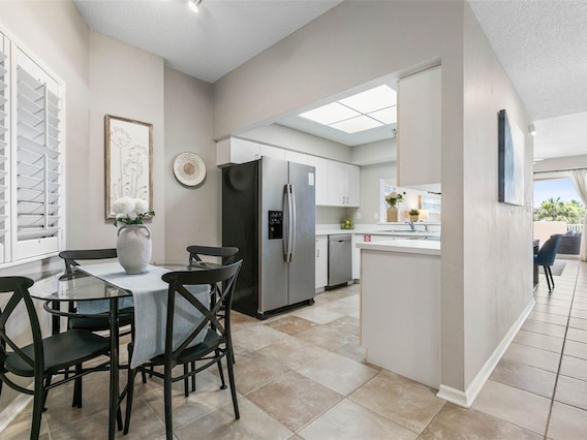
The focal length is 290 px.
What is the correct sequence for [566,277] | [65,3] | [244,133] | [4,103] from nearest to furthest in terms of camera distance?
[4,103], [65,3], [244,133], [566,277]

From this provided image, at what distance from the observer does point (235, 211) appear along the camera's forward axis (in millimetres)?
3757

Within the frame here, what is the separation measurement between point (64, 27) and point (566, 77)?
4.65 m

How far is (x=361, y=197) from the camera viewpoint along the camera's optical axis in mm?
5954

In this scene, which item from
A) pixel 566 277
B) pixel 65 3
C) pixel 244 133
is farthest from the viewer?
pixel 566 277

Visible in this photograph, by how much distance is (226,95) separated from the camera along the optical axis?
370 cm

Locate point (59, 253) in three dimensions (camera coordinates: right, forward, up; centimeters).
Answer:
(-179, 216, -26)

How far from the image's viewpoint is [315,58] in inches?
105

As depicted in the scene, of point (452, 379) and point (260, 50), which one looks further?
point (260, 50)

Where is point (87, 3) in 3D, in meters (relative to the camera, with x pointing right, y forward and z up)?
(-1.76, 2.42, 1.84)

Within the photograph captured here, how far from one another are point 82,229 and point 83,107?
1126 millimetres

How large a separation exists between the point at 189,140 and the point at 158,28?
124cm

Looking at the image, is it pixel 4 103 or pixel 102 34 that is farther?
pixel 102 34

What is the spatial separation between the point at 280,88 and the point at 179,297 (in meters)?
2.33

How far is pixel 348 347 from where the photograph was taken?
2.66 metres

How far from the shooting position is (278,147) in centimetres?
444

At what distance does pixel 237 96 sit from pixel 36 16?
193 cm

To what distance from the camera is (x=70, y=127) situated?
244 centimetres

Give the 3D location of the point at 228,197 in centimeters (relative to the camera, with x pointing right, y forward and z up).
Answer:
(-86, 385, 29)

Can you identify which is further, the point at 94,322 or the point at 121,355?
the point at 121,355

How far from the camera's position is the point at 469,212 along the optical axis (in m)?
1.95

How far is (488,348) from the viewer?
2287 mm

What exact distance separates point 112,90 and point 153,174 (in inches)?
35.6
